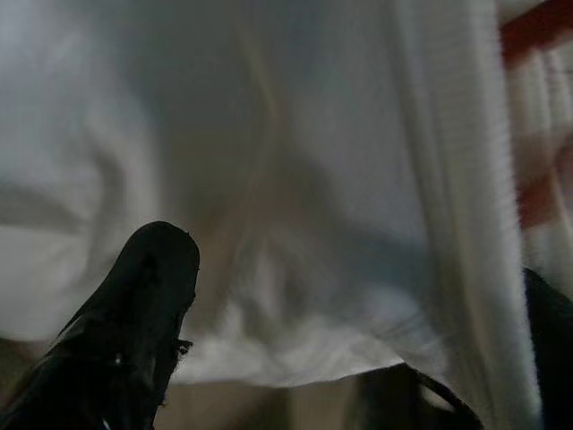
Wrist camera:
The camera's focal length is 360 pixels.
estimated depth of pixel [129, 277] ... 7 centimeters.
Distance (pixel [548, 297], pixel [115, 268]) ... 9 centimeters.
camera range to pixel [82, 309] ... 7 centimeters.
